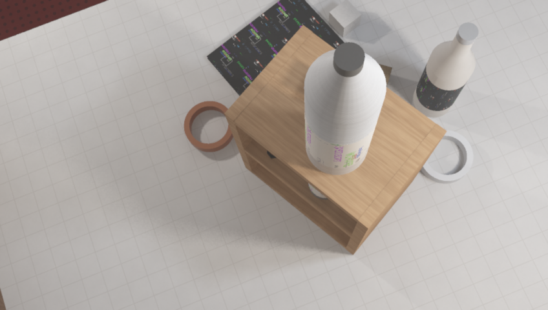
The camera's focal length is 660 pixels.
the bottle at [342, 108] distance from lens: 2.2ft
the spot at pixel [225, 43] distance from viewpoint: 4.3ft
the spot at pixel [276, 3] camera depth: 4.4ft
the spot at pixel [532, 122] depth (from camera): 4.1ft
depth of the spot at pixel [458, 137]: 4.1ft
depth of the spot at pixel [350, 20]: 4.2ft
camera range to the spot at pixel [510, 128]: 4.1ft
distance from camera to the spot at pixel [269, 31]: 4.4ft
